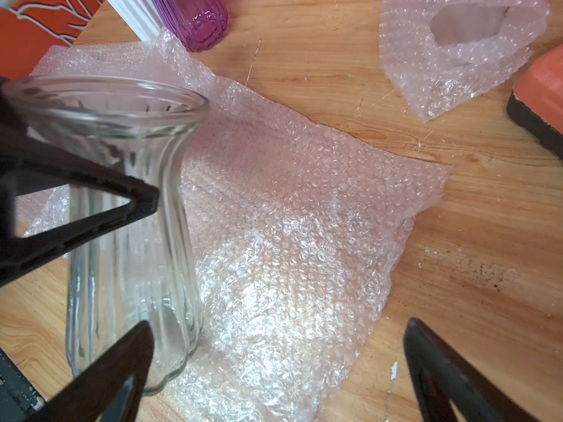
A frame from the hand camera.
Find: distance between gripper tips and the bubble wrap at (304, 204). [m]
0.191
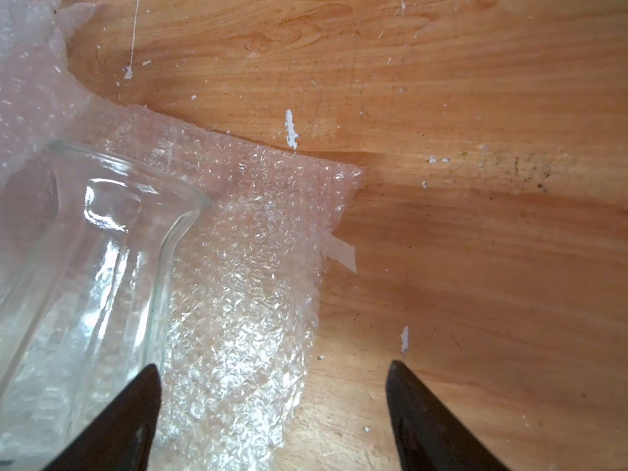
Find: distance between gripper tips and the bubble wrap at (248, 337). [m]
0.097
